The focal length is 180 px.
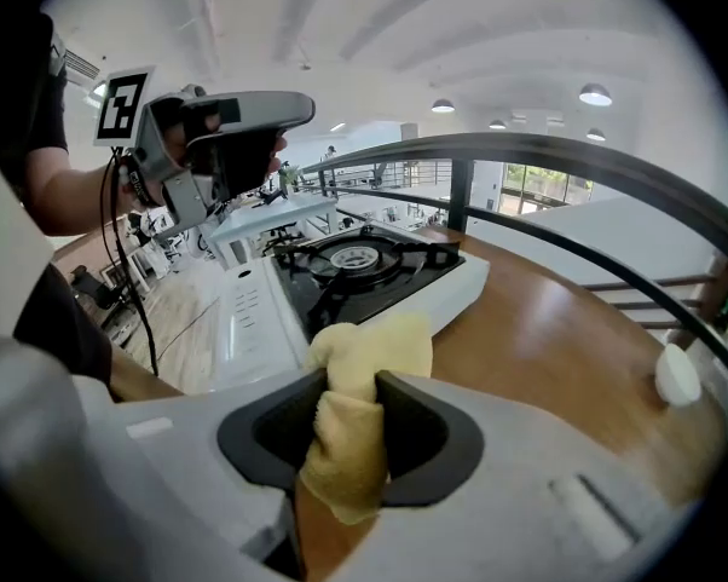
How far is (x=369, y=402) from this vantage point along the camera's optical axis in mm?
86

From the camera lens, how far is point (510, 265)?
0.343 m

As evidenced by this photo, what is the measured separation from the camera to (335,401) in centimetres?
8.3

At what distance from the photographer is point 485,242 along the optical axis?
43.6cm

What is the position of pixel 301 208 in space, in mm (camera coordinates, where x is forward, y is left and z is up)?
(1013, 379, 503)

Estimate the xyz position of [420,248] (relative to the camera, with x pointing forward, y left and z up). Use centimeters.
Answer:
(22.7, -7.3, 5.4)

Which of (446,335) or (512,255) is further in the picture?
(512,255)

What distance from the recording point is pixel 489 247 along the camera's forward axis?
414 millimetres

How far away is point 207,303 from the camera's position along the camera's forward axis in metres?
1.605

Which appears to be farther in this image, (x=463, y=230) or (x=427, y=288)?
(x=463, y=230)

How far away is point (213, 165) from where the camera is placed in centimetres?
11.9

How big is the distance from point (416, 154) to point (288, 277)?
2.198ft

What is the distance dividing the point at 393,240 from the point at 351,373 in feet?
0.760

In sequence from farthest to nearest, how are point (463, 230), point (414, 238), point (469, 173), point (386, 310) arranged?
point (463, 230) → point (469, 173) → point (414, 238) → point (386, 310)

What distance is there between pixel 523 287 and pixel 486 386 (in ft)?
0.750

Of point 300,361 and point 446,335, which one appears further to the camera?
point 446,335

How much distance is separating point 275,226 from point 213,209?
97.0cm

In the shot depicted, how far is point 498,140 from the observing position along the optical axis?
1.065ft

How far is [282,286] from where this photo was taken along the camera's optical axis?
21.3cm

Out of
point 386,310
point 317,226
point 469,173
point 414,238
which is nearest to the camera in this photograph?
point 386,310

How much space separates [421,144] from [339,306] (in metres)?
0.684

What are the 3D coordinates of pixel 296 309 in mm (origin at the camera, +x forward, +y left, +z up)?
(176, 67, -19)

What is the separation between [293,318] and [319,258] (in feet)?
0.403
